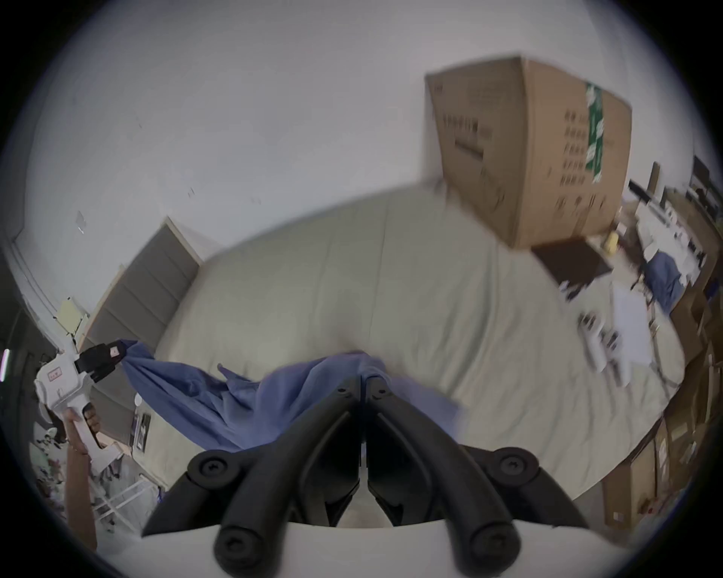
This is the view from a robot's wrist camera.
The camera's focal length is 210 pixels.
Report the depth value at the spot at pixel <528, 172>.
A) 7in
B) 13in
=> B
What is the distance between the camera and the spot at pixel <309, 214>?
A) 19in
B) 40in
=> B
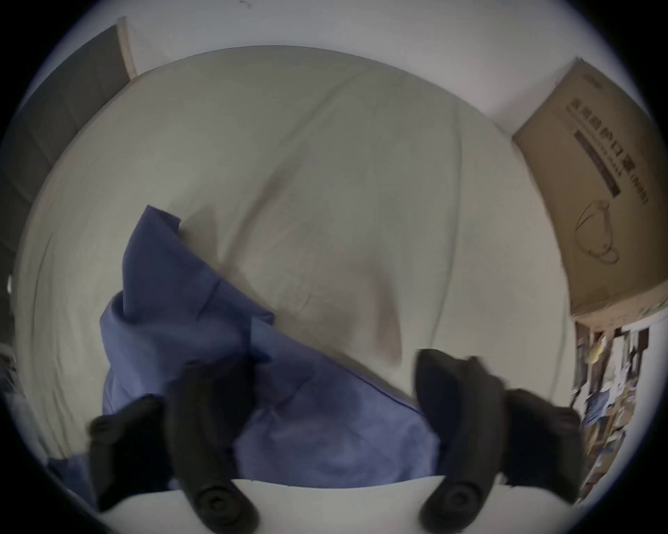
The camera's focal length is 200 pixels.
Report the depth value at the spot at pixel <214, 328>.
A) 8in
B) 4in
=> B
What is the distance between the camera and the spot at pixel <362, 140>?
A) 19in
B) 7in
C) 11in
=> B
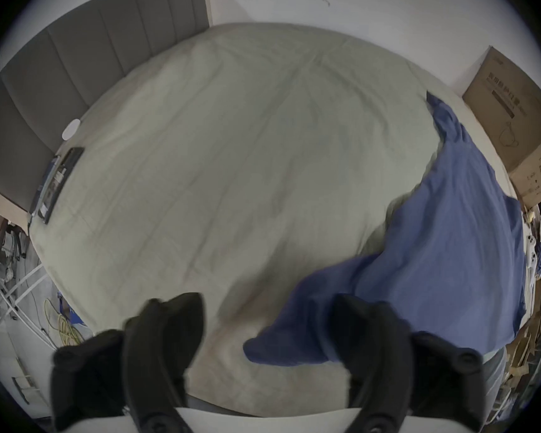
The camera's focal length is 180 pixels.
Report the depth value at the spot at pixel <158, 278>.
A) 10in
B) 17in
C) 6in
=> C
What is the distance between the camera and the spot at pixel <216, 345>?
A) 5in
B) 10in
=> A
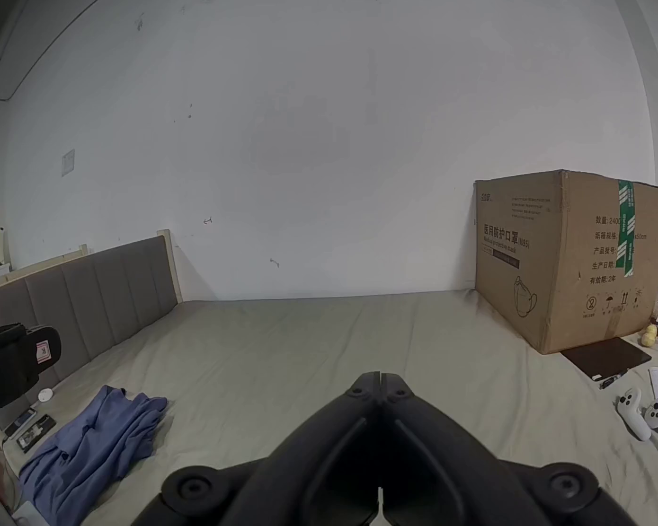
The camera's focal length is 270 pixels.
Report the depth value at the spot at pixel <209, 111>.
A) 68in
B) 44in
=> B
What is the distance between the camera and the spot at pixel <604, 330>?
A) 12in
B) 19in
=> B
